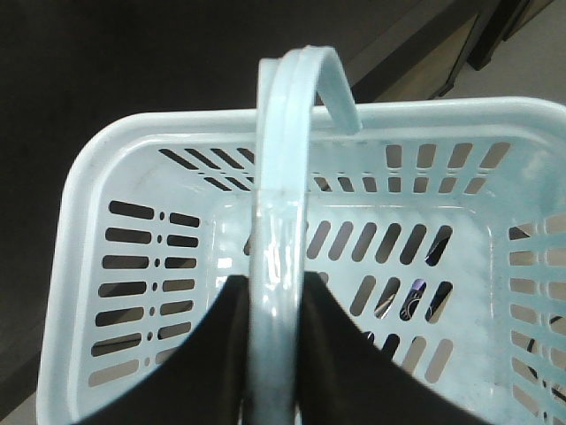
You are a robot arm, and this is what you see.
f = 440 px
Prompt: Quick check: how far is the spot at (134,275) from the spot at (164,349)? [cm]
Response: 6.2 centimeters

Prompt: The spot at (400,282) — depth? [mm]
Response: 321 millimeters

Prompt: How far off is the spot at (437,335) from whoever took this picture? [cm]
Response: 30.6 centimeters

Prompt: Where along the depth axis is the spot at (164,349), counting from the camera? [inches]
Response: 12.0 inches

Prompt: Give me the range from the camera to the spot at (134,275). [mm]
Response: 281 millimeters

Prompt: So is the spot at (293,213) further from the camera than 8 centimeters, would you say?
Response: Yes

